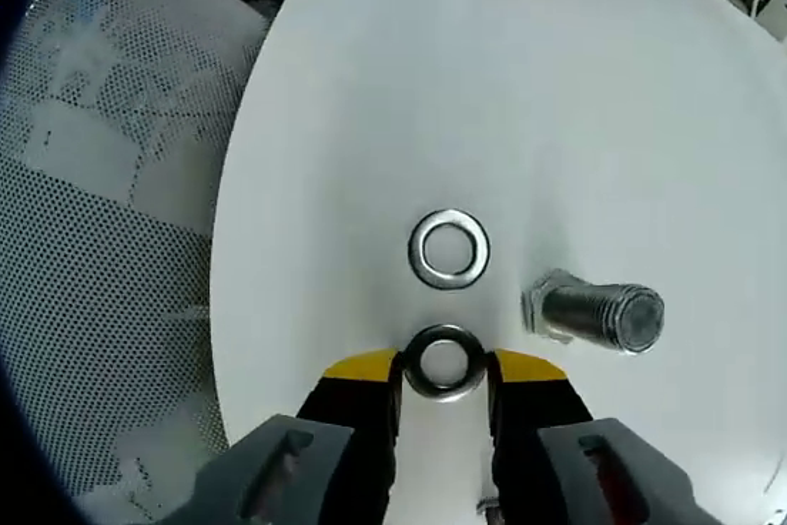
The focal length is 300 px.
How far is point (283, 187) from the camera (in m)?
0.146
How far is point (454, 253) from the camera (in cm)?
13.6
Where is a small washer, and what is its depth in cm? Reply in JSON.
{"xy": [456, 218], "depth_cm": 13.8}
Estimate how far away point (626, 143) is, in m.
0.145
